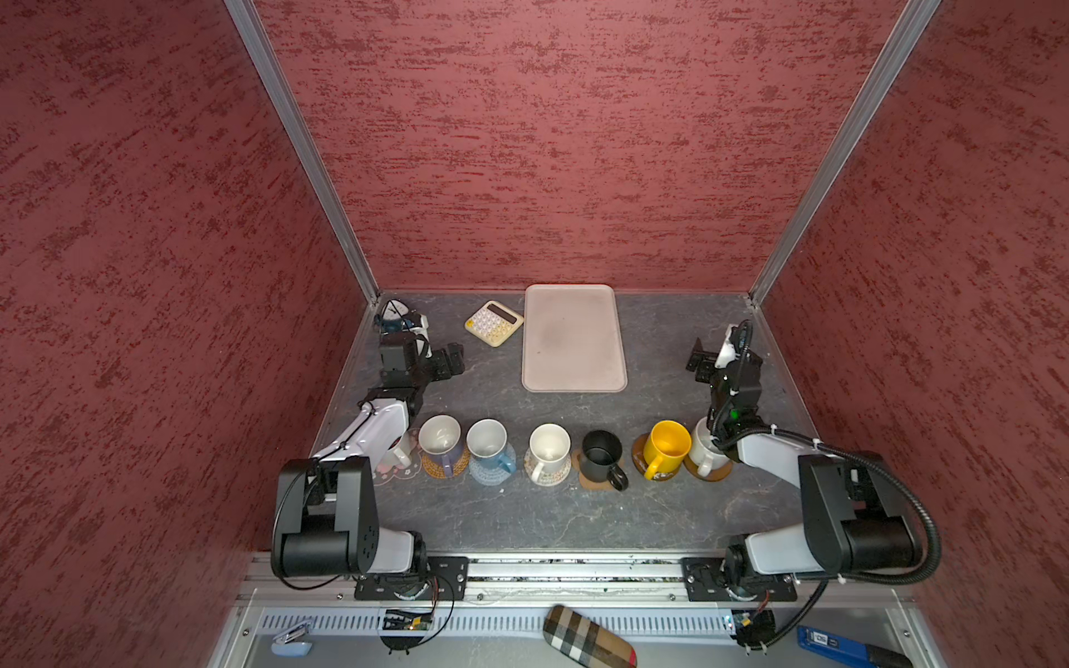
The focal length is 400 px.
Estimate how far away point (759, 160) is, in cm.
93.9
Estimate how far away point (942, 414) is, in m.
0.687
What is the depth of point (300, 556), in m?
0.431
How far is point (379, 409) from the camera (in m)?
0.605
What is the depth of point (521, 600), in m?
0.745
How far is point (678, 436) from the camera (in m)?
0.850
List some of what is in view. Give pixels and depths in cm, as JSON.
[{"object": "yellow mug", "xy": [666, 445], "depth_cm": 90.0}, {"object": "brown round coaster", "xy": [716, 474], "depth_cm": 87.6}, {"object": "grey knitted coaster", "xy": [497, 476], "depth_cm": 88.3}, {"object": "black mug", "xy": [601, 450], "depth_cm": 90.1}, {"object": "paw shaped cork coaster", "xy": [587, 485], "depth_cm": 87.3}, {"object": "multicolour woven coaster", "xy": [548, 477], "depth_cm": 87.5}]
